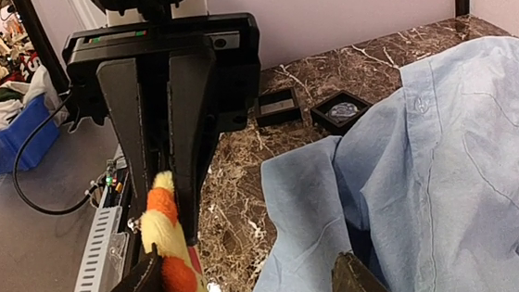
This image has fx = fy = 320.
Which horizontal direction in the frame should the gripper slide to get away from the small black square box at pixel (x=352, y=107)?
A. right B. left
B
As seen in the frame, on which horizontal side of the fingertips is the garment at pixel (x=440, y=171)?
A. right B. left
A
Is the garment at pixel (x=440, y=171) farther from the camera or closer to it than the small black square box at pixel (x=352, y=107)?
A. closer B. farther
A
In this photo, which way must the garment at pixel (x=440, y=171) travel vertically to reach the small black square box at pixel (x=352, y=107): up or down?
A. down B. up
B
